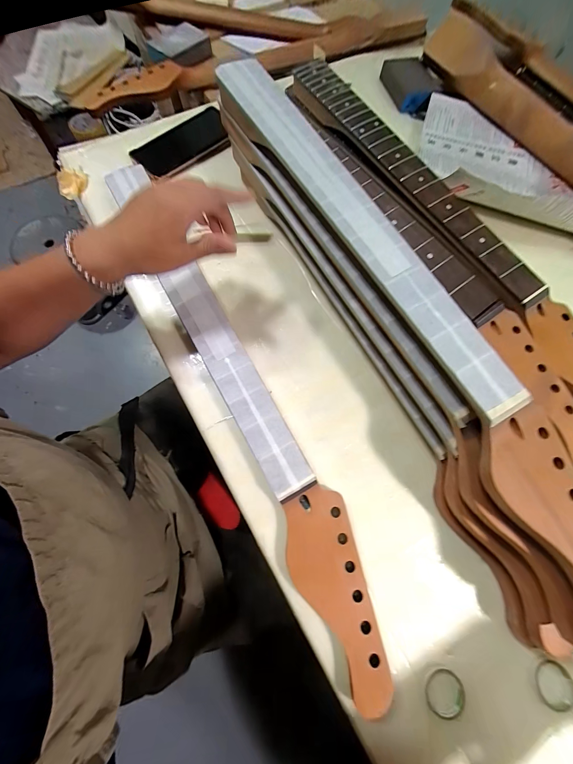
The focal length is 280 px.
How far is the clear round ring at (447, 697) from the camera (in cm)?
24.4
